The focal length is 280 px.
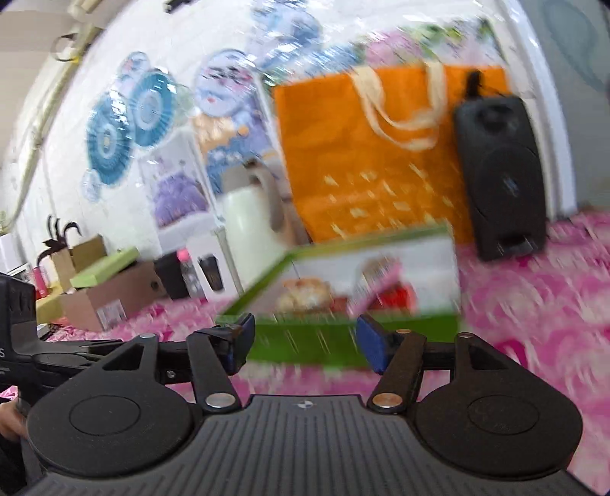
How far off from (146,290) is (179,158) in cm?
36.4

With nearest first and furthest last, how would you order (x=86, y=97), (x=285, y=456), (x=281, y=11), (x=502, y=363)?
(x=285, y=456), (x=502, y=363), (x=281, y=11), (x=86, y=97)

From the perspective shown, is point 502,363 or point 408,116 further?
point 408,116

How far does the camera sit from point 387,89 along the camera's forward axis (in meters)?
0.375

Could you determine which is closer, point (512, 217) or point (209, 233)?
point (512, 217)

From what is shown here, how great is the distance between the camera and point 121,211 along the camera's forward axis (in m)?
0.732

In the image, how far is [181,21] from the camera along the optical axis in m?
0.490

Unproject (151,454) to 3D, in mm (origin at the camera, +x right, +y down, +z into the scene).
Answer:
(-27, 36, 34)

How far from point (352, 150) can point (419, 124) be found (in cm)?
12.1

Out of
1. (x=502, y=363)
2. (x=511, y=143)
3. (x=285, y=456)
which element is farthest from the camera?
(x=511, y=143)

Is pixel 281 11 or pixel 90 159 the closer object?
pixel 281 11

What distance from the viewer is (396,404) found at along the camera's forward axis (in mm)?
53

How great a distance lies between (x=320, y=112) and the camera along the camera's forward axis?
392 millimetres

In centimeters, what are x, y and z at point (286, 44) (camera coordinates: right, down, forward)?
(-3.9, -39.6, 44.9)

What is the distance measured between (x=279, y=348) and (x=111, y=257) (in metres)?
0.679

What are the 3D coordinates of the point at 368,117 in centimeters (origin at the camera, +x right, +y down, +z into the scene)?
(8.8, -18.6, 36.9)

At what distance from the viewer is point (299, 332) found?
264 millimetres

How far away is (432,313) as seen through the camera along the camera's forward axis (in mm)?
200

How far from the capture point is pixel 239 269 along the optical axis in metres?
0.509

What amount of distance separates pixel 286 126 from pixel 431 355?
1.256 feet

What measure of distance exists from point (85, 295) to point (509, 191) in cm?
84.4

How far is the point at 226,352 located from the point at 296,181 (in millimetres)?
379

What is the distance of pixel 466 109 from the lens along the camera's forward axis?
0.286 meters
